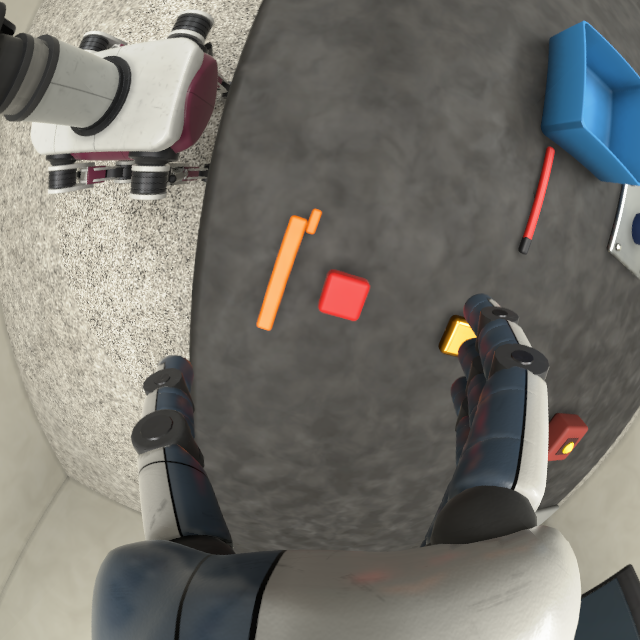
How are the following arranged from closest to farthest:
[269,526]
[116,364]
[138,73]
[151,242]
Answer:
[138,73] < [269,526] < [151,242] < [116,364]

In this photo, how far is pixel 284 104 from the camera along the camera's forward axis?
229 millimetres

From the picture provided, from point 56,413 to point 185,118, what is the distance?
2463 mm

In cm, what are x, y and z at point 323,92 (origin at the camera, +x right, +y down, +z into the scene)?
(0.3, -22.4, 22.3)

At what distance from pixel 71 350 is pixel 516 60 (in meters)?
2.12

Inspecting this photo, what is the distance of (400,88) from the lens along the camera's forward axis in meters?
0.22

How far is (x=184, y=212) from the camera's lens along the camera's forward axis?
3.274ft

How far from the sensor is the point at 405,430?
1.292 ft

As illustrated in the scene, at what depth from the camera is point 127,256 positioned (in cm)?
106.7

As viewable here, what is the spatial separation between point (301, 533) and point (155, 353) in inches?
43.60

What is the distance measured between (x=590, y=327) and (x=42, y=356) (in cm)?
257.1

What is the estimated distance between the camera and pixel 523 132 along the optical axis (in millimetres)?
223

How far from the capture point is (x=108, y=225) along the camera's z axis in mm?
1005

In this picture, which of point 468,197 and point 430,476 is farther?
point 430,476

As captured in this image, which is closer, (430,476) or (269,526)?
(430,476)

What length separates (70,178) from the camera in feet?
1.67

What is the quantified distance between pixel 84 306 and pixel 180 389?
1.59 m

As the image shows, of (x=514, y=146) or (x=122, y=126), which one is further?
(x=122, y=126)

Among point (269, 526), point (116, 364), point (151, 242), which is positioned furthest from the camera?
point (116, 364)

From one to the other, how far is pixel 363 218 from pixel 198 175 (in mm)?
824

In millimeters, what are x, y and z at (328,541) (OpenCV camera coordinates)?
(21, 548, 567)

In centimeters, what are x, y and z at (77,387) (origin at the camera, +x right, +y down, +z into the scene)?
(-161.6, 45.0, 140.7)

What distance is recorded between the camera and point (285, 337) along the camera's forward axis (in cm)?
33.3
